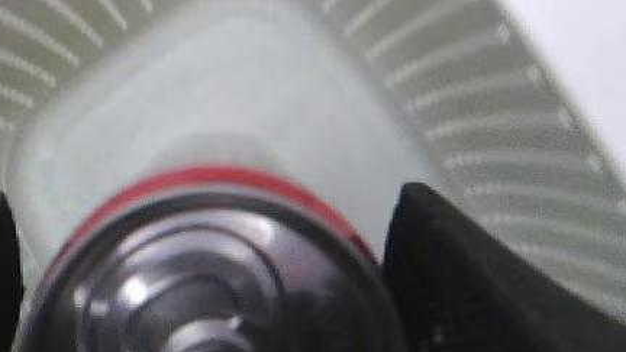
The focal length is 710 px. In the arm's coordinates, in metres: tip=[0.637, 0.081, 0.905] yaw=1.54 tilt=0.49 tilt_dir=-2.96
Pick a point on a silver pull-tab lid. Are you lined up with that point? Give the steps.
Silver pull-tab lid: at (218, 351)
Where the gripper would land: (204, 248)
Gap right in the picture ≈ 0.004 m
Gap up in the picture ≈ -0.008 m
Picture right, in the arm's axes = (cos(yaw), sin(yaw)) = (cos(1.54), sin(1.54)) = (0.031, 1.000)
Picture up, in the arm's axes = (-sin(yaw), cos(yaw)) = (-1.000, 0.031)
Move = gap right * picture right + gap up * picture up = 0.004 * (0.031, 1.000) + (-0.008) * (-1.000, 0.031) = (0.008, 0.004) m
New position = tip + move = (0.637, 0.081) + (0.008, 0.004) = (0.645, 0.085) m
Distance to move = sqrt(0.008^2 + 0.004^2) = 0.009 m
Lined up (within 0.02 m)? 0.009 < 0.02, so yes
